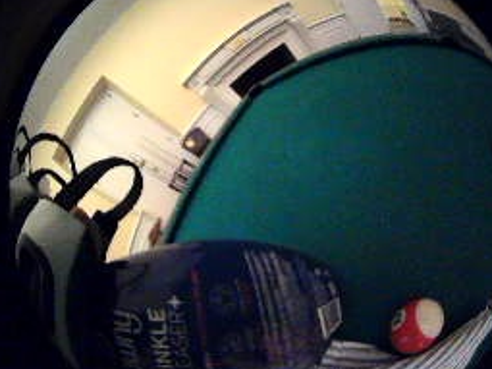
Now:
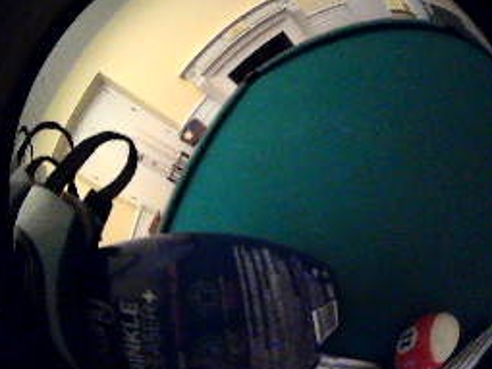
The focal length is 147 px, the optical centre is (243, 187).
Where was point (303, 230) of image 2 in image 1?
[308, 235]
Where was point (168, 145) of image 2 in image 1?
[170, 153]
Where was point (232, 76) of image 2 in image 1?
[234, 86]
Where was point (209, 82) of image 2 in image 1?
[211, 91]
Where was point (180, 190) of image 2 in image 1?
[185, 200]
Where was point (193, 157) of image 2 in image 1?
[199, 169]
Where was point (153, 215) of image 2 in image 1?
[153, 221]
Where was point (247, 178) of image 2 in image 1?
[254, 188]
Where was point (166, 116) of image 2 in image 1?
[168, 124]
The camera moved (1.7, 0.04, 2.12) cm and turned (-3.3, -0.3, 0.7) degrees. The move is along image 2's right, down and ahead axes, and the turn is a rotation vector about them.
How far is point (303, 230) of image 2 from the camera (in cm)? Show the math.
Same point in image 1: (308, 235)
Lens distortion: too large to triangulate
Estimated depth ≈ 16.7 cm
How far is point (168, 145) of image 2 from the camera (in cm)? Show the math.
Same point in image 1: (170, 153)
Lens distortion: too large to triangulate
Estimated depth ≈ 247.9 cm
